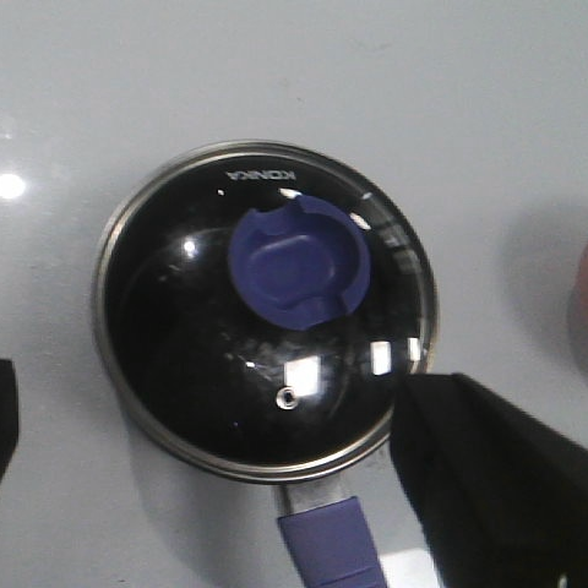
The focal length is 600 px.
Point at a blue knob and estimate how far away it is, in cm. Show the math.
Location: (299, 256)
Opposite edges: (234, 284), (364, 240)
Apparent size = sqrt((364 - 234)^2 + (284 - 240)^2) = 137 px
Actual size ≈ 6.0 cm
Depth = focal length * actual size / apparent size = 600 * 6.0 / 137 = 26.3 cm
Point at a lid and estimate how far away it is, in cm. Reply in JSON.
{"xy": [266, 299], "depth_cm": 24.7}
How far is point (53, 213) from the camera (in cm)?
38.7
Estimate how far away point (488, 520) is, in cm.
7.5
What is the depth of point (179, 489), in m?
0.34
